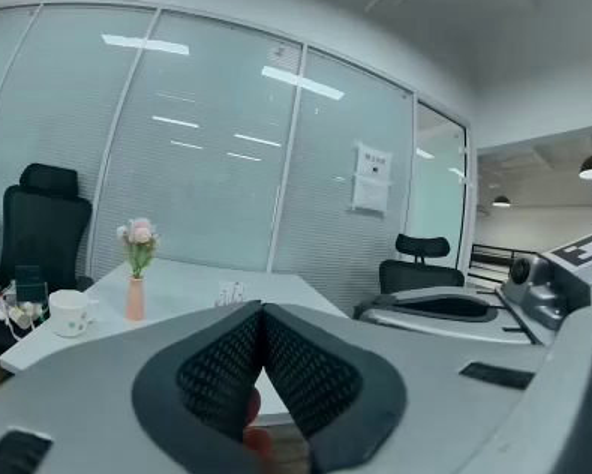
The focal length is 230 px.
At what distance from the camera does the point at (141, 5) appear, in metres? 0.81
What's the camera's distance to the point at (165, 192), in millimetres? 1170
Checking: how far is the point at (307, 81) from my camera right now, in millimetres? 1360
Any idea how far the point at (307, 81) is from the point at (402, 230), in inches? 55
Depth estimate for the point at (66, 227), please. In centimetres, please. 91
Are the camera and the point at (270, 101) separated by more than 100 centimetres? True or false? true
